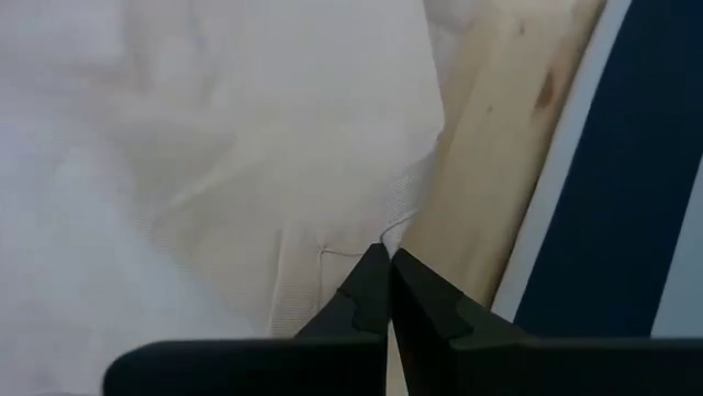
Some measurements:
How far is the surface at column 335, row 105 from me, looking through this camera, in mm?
Looks like 188 millimeters.
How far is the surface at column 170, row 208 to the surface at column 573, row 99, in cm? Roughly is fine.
Close to 25 centimeters.
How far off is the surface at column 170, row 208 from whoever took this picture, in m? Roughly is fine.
Approximately 0.17 meters.
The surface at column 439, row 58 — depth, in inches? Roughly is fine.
8 inches.
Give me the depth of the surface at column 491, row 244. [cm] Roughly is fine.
The depth is 21 centimeters.
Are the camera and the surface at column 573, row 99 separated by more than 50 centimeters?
nope
